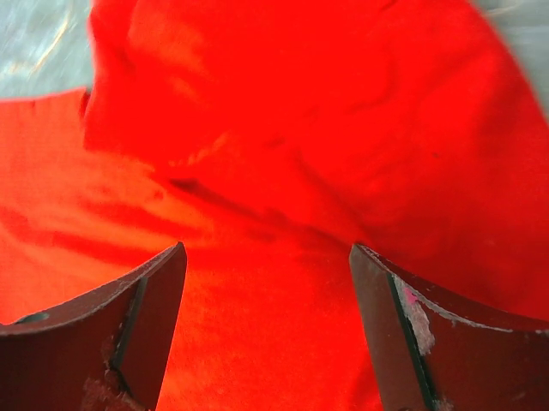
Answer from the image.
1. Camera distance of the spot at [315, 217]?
15.9 cm
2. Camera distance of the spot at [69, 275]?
26.1 cm
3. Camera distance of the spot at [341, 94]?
15.1 cm
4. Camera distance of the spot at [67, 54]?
27.1 cm
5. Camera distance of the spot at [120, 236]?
22.6 cm
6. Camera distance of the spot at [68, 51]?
27.1 cm
